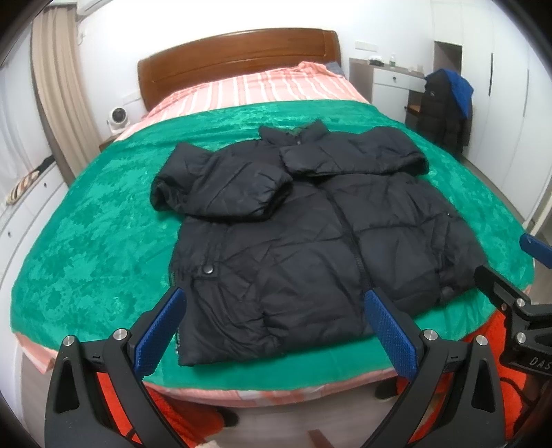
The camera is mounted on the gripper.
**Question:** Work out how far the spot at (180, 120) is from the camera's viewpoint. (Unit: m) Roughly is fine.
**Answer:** 0.92

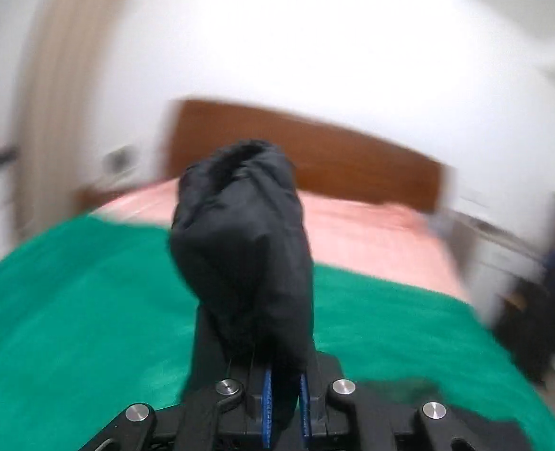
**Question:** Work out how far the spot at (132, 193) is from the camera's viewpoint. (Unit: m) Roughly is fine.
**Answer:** 1.21

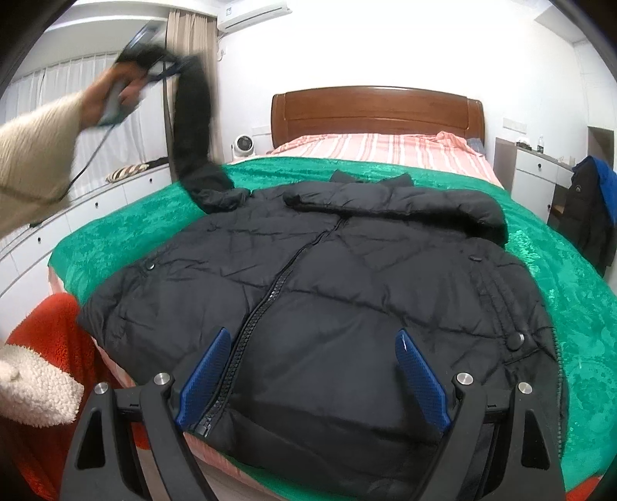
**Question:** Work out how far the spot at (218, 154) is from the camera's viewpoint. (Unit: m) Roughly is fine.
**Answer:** 2.27

